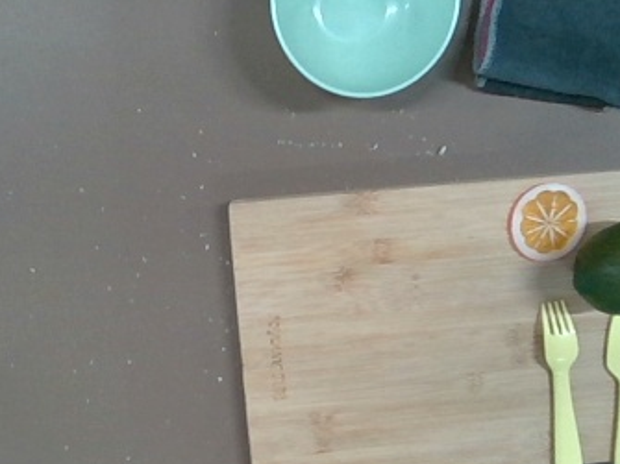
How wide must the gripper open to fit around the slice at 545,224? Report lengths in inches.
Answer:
about 2.2 in
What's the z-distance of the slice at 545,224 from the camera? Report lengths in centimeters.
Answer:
about 52.5 cm
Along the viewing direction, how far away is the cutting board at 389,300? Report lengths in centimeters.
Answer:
about 53.7 cm
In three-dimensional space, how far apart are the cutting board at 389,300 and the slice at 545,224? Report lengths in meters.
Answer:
about 0.126 m
